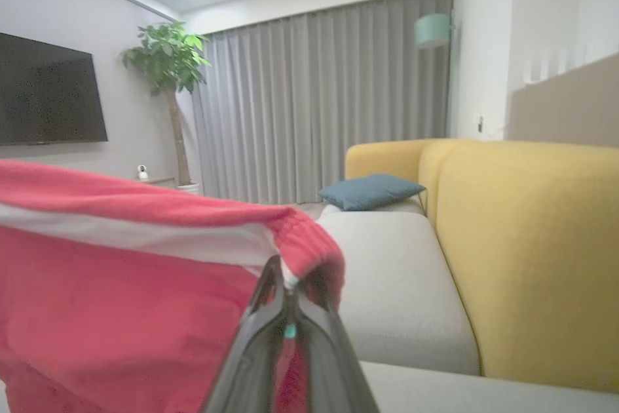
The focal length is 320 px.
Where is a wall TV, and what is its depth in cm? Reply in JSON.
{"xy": [2, 85], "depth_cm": 204.5}
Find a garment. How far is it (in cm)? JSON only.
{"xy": [97, 304], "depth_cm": 13.1}
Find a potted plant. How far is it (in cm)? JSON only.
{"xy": [166, 61], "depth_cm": 317.0}
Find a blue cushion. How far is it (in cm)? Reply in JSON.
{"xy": [369, 192], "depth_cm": 175.9}
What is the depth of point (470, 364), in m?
0.64
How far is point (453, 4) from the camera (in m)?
3.02
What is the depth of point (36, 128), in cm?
225.6
